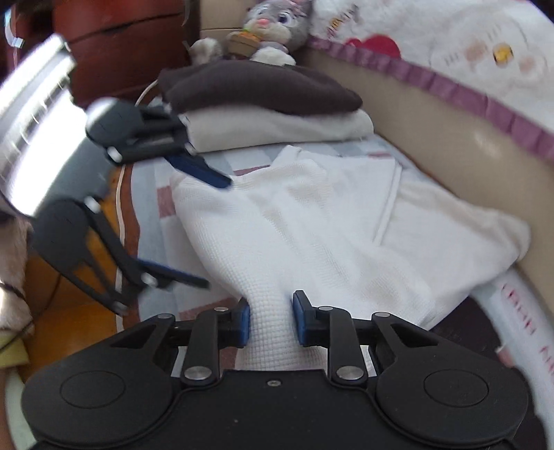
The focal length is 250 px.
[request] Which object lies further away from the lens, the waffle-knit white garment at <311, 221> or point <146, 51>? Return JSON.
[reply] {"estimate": "point <146, 51>"}
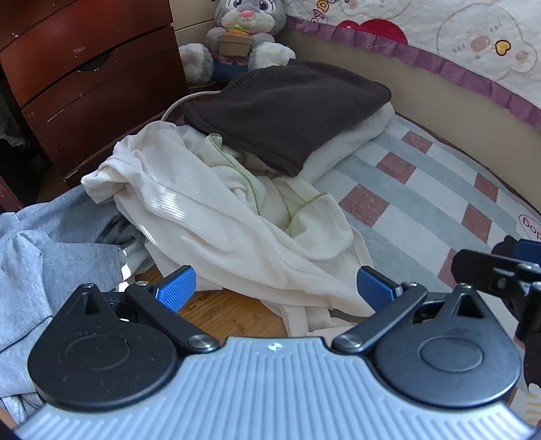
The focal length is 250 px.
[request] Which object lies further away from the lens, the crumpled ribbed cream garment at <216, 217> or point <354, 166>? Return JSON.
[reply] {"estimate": "point <354, 166>"}
